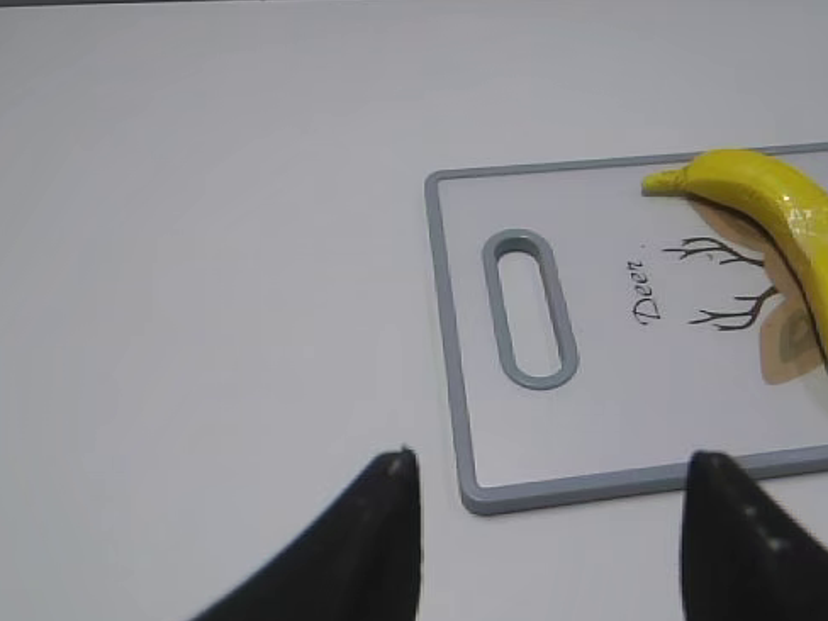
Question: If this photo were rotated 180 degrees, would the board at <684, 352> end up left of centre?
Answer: yes

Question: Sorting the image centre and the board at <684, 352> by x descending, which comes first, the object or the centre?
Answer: the object

